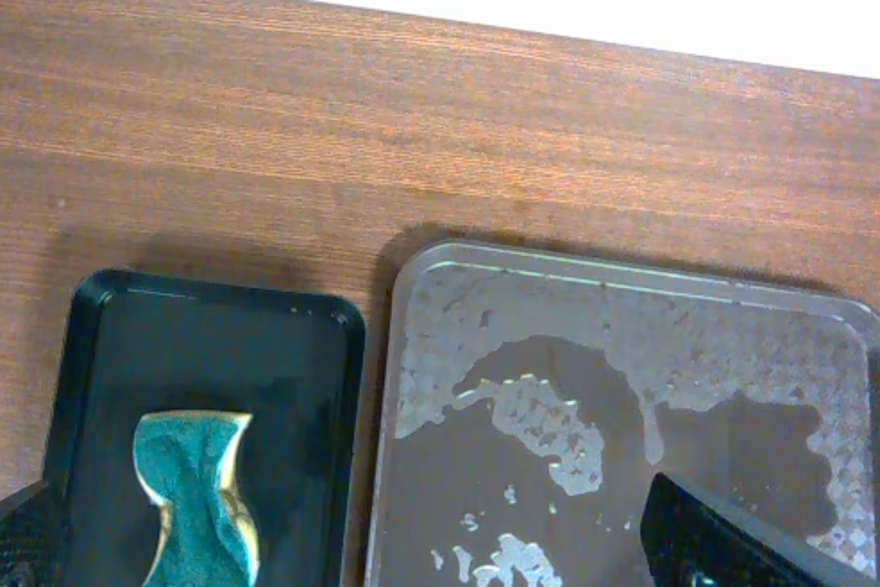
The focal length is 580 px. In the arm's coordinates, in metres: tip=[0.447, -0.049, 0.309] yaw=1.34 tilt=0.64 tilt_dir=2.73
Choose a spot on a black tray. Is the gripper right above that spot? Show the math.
Black tray: pixel (217, 312)
Spot straight below the gripper: (300, 430)
Error right in the image ≈ -0.060 m
Error up in the image ≈ 0.080 m
Image right, in the arm's axes = (cos(yaw), sin(yaw)) = (cos(1.34), sin(1.34)) = (0.229, 0.973)
Image up, in the arm's axes = (-sin(yaw), cos(yaw)) = (-0.973, 0.229)
Move = error right × image right + error up × image up = -0.060 × (0.229, 0.973) + 0.080 × (-0.973, 0.229) = (-0.092, -0.040) m
New position = tip + move = (0.447, -0.049) + (-0.092, -0.040) = (0.355, -0.089) m
Distance to move = √((-0.092)² + (-0.040)²) = 0.100 m
Lined up (within 0.02 m)? 0.100 ≥ 0.02, so no
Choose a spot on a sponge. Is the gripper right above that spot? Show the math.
Sponge: pixel (199, 528)
Spot straight below the gripper: (300, 430)
Error right in the image ≈ -0.062 m
Error up in the image ≈ -0.060 m
Image right, in the arm's axes = (cos(yaw), sin(yaw)) = (cos(1.34), sin(1.34)) = (0.229, 0.973)
Image up, in the arm's axes = (-sin(yaw), cos(yaw)) = (-0.973, 0.229)
Move = error right × image right + error up × image up = -0.062 × (0.229, 0.973) + (-0.060) × (-0.973, 0.229) = (0.044, -0.074) m
New position = tip + move = (0.447, -0.049) + (0.044, -0.074) = (0.491, -0.123) m
Distance to move = √(0.044² + (-0.074)²) = 0.086 m
Lined up (within 0.02 m)? 0.086 ≥ 0.02, so no
